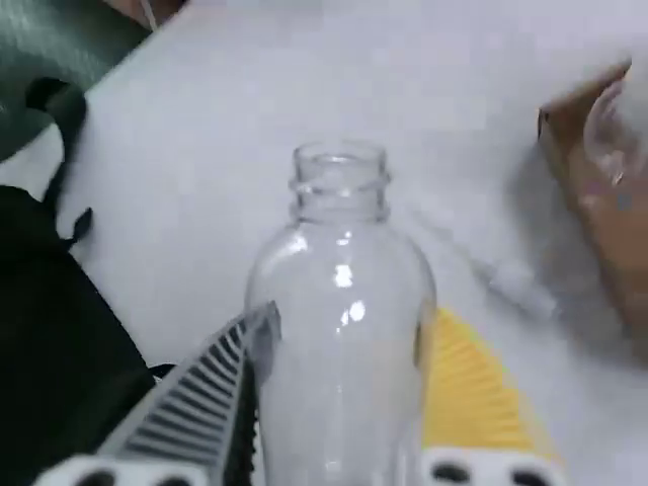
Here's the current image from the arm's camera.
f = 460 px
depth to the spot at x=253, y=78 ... 15.0 inches
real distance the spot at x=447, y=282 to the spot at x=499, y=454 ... 8.5 inches
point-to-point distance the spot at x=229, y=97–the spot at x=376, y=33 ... 5.3 inches
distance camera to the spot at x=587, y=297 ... 10.9 inches
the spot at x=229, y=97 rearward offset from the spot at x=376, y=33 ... 2.1 inches
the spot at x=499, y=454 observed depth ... 3.9 inches
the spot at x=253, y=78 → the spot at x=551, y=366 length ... 12.1 inches
